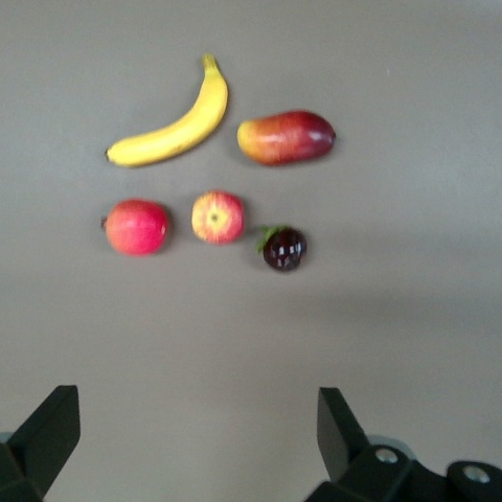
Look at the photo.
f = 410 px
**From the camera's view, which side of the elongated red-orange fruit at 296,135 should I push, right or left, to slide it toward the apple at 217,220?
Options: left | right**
right

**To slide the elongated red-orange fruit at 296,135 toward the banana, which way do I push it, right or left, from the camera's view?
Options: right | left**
left

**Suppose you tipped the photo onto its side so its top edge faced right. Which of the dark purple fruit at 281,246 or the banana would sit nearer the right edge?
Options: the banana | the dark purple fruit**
the banana

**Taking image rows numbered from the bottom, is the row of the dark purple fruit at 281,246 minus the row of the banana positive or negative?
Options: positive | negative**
negative

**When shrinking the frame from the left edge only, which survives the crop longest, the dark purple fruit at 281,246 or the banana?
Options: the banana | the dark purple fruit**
the dark purple fruit

